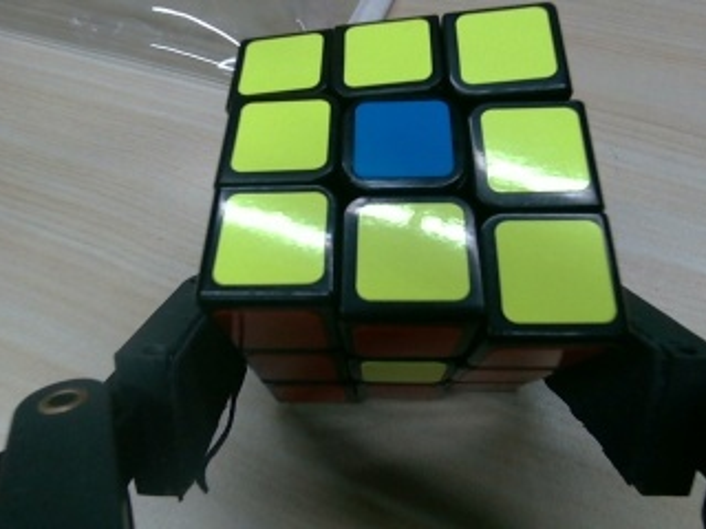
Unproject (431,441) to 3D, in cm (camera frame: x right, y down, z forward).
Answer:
(1.8, 4.0, 10.9)

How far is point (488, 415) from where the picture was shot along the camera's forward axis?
0.110m

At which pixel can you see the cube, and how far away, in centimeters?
(404, 186), 6.7 centimeters

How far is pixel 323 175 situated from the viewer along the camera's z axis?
6.8 cm

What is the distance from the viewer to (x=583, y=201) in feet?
0.214

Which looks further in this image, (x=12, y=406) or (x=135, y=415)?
(x=12, y=406)

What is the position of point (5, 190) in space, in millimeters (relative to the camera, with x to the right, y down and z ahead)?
(-109, -23, 149)

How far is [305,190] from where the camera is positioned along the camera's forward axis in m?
0.067

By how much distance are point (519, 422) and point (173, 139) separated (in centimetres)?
13.1

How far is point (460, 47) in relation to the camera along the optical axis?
0.253ft

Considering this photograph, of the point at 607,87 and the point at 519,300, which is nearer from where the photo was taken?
the point at 519,300

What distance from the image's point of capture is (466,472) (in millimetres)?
105

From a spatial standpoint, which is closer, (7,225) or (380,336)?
(380,336)

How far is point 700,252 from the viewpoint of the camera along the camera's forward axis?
0.415 feet

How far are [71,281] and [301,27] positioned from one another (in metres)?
0.118

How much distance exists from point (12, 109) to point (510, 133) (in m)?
0.174

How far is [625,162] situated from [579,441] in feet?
0.275

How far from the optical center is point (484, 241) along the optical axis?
6.4 cm
